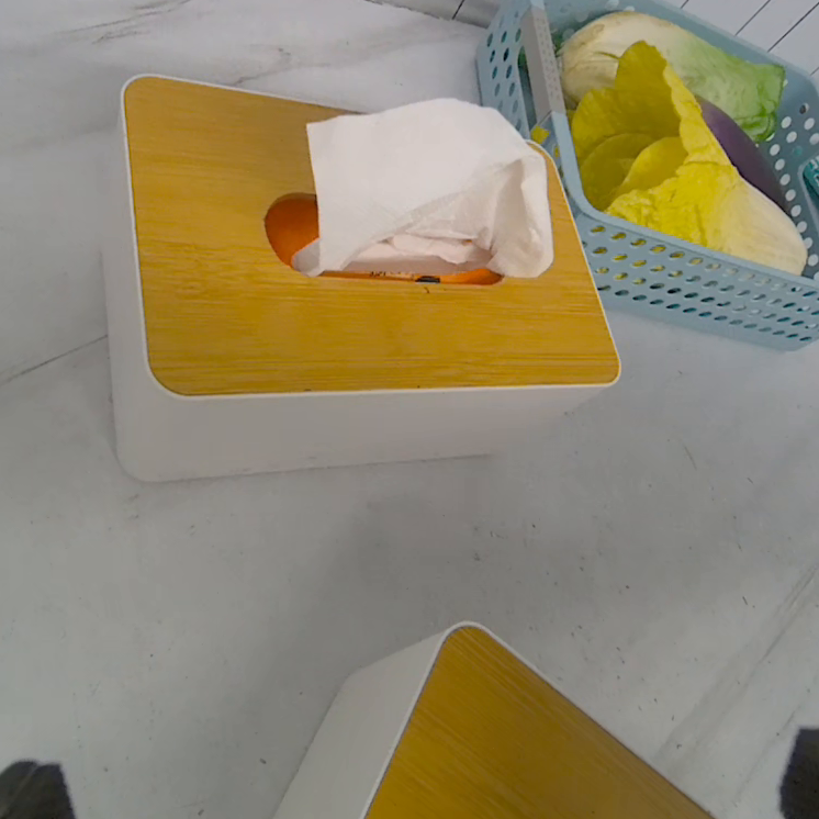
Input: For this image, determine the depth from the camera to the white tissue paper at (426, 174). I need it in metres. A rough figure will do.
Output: Its depth is about 0.26 m.
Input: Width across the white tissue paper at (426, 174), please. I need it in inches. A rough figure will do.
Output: Something like 3 in.
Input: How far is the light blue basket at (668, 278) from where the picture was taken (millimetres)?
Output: Around 454 mm.
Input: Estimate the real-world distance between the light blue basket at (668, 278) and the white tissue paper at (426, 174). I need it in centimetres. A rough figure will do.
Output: It comes to 25 cm.
